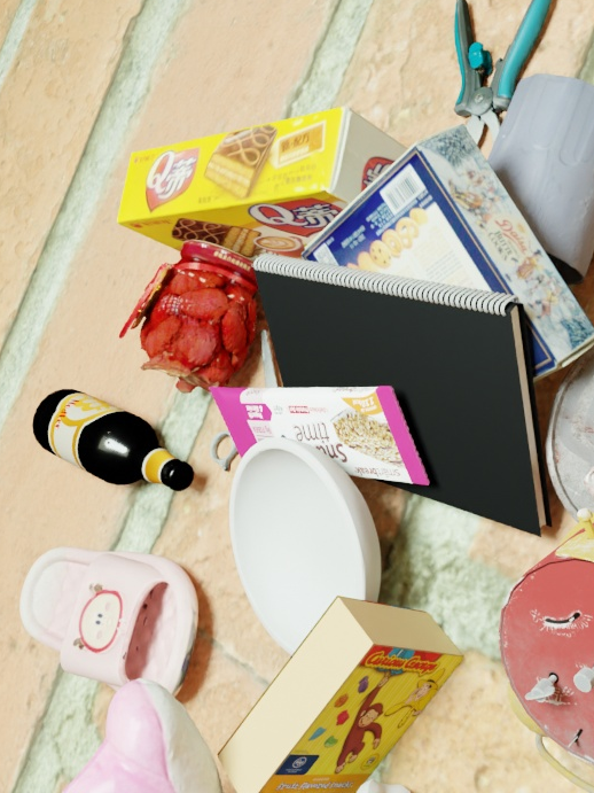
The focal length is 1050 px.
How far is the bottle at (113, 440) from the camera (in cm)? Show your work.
Endpoints: (36, 410), (193, 480)
True size ≈ 14.1 cm
Size in the image = √((193 - 36)² + (480 - 410)²) = 172 px
Distance = focal length × true size / size in the image = 1050 × 14.1 / 172 = 86.1 cm
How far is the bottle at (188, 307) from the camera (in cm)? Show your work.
Endpoints: (249, 259), (177, 386)
True size ≈ 11.3 cm
Size in the image = √((249 - 177)² + (386 - 259)²) = 146 px
Distance = focal length × true size / size in the image = 1050 × 11.3 / 146 = 81.3 cm
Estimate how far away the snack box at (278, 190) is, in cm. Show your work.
Endpoints: (117, 216), (404, 151)
True size ≈ 21.9 cm
Size in the image = √((404 - 117)² + (216 - 151)²) = 294 px
Distance = focal length × true size / size in the image = 1050 × 21.9 / 294 = 78.2 cm
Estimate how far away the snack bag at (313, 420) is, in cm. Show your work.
Endpoints: (212, 390), (429, 482)
True size ≈ 15.8 cm
Size in the image = √((429 - 212)² + (482 - 390)²) = 236 px
Distance = focal length × true size / size in the image = 1050 × 15.8 / 236 = 70.3 cm
